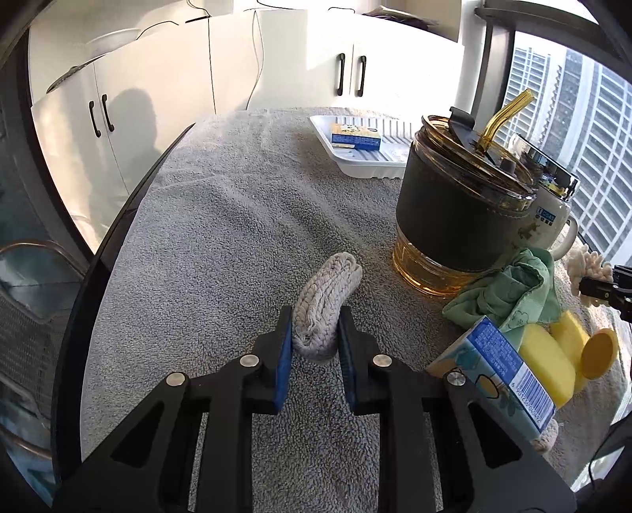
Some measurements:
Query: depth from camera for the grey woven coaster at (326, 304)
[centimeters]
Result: 10.6
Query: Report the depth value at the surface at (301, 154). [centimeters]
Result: 31.9
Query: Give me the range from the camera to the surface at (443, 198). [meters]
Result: 0.110
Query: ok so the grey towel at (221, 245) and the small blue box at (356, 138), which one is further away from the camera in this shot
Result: small blue box
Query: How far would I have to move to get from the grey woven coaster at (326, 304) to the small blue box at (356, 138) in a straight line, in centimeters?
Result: 29.2
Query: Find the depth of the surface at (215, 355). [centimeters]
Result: 13.1
